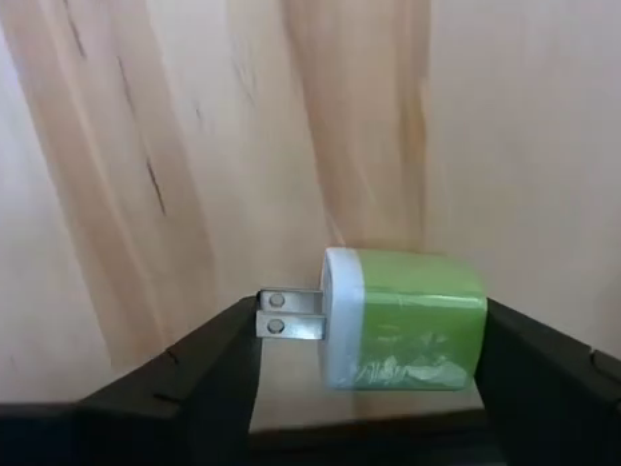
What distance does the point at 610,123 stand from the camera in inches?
3.99

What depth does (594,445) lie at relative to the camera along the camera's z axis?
0.06 metres

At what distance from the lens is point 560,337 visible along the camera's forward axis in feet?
0.26

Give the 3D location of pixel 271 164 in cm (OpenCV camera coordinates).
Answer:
(-0.9, -1.6, 10.2)

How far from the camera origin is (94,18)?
0.09 m

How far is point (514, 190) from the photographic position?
0.11 metres

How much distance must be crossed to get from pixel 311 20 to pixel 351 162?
0.03 metres

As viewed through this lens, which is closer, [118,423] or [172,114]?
[118,423]

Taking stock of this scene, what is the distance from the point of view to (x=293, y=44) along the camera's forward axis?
9.2cm

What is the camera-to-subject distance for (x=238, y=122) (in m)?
0.10

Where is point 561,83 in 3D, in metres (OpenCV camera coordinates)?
(0.058, -0.035, 0.097)

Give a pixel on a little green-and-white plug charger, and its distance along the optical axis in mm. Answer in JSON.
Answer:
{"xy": [405, 319], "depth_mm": 86}

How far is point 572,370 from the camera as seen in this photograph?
65 millimetres

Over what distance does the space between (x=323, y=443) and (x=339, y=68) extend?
0.11 meters

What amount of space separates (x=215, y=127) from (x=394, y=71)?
0.137ft

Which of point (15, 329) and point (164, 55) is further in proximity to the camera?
point (15, 329)

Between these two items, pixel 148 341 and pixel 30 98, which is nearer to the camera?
pixel 30 98

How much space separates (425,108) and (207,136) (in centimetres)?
5.0
